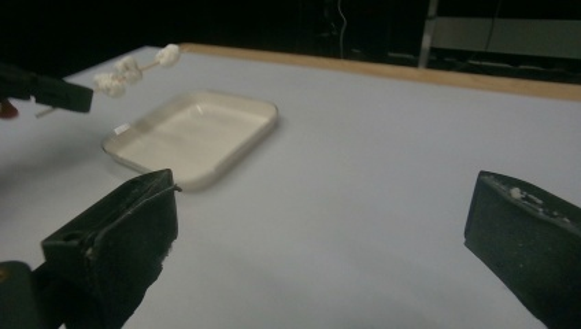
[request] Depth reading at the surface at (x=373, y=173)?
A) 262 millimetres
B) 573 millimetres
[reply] A) 262 millimetres
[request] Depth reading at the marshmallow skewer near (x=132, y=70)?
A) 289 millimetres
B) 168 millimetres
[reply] A) 289 millimetres
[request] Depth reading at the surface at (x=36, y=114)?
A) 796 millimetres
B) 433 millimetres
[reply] B) 433 millimetres
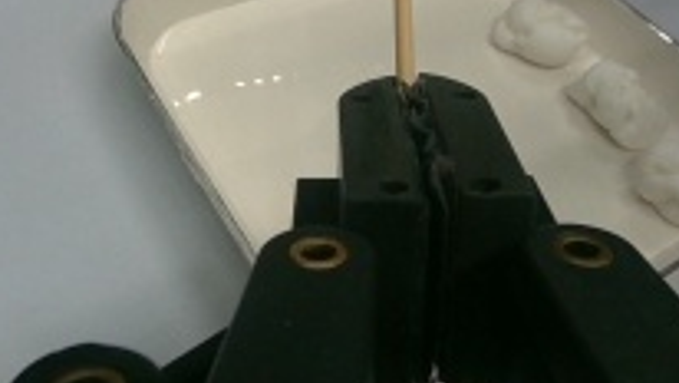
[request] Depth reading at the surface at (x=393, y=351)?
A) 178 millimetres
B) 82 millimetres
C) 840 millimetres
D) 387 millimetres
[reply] B) 82 millimetres
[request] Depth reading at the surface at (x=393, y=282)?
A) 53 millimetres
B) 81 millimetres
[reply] B) 81 millimetres
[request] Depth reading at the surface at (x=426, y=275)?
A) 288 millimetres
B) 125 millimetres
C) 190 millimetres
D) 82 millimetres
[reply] D) 82 millimetres
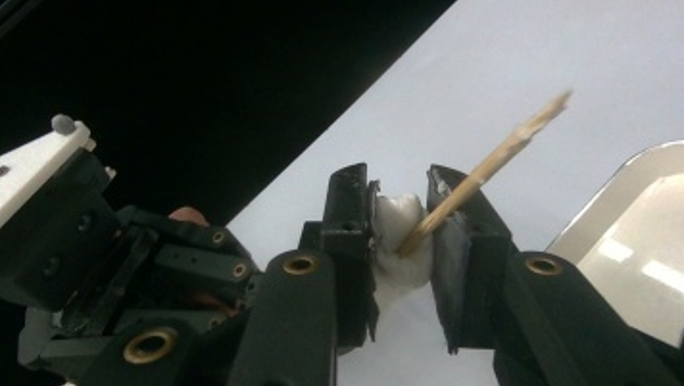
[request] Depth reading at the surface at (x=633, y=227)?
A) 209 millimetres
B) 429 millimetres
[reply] A) 209 millimetres
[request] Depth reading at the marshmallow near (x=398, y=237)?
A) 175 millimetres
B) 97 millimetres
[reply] B) 97 millimetres
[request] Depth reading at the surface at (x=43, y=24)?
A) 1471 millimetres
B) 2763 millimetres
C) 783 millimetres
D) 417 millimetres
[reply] C) 783 millimetres
